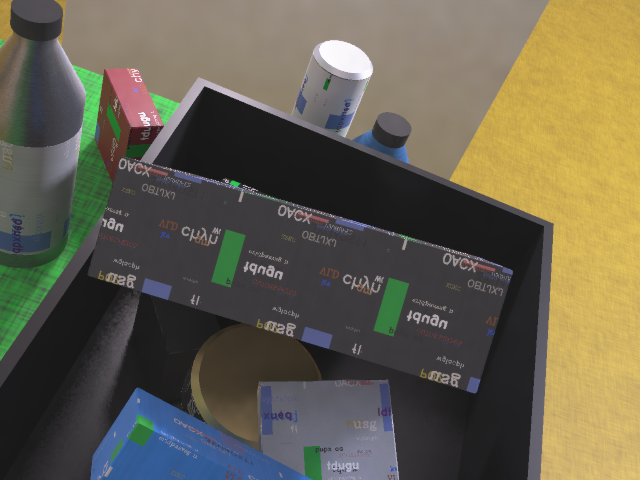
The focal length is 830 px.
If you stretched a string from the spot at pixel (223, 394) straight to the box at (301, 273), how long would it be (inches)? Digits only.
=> 4.5
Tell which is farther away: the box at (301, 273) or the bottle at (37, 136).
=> bottle
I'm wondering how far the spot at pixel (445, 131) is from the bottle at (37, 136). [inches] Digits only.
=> 27.7
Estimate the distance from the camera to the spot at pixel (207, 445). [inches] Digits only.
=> 15.7
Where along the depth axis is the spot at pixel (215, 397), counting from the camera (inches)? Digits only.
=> 19.2
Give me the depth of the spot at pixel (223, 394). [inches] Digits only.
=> 19.3
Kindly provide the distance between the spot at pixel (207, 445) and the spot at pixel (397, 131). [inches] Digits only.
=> 13.8
